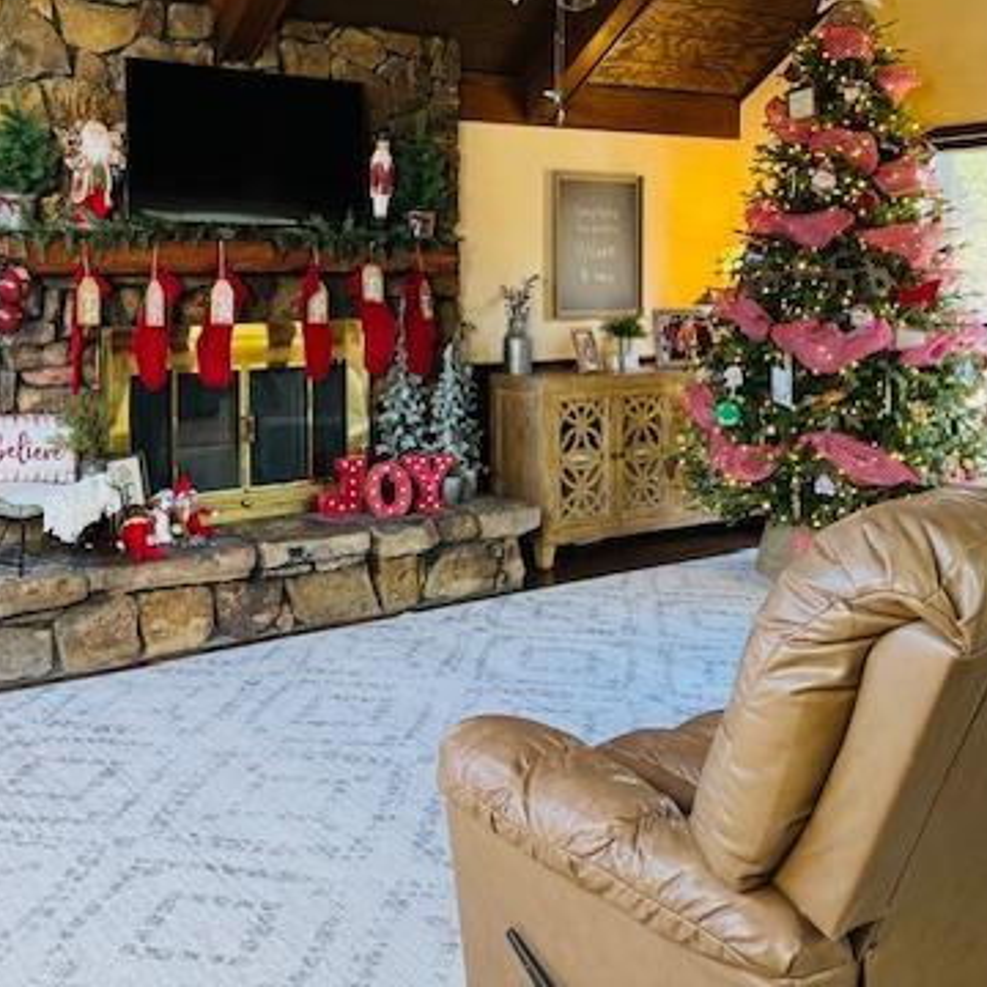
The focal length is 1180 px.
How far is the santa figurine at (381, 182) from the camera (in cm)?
543.4
